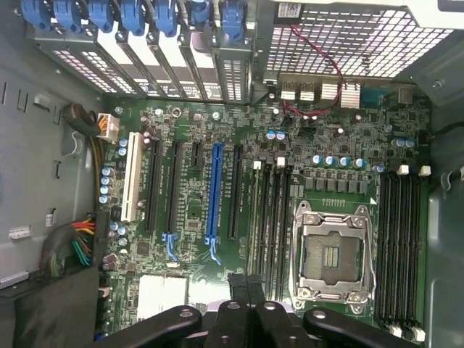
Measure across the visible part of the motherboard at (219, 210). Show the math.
Actual size ≈ 31.5 cm
Opposite edges: (105, 210), (426, 211)
Size in pixels = √((426 - 105)² + (211 - 210)²) = 321 px
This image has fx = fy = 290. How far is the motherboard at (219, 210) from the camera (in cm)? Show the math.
Depth = focal length × actual size / size in pixels = 290 × 31.5 / 321 = 28.5 cm
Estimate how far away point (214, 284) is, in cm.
27.6
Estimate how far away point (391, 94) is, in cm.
26.9
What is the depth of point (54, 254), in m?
0.21
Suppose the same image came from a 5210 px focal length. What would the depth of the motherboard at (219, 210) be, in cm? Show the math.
Depth = focal length × actual size / size in pixels = 5210 × 31.5 / 321 = 511.3 cm
